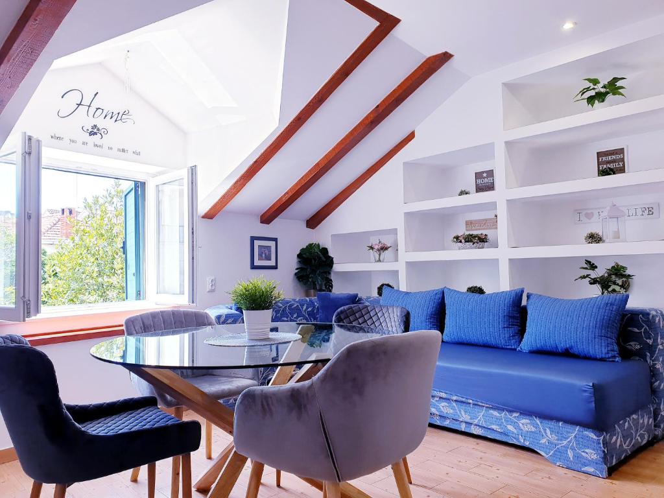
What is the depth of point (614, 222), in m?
3.867
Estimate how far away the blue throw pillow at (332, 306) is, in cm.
455.5
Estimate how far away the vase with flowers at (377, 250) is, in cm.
536.7
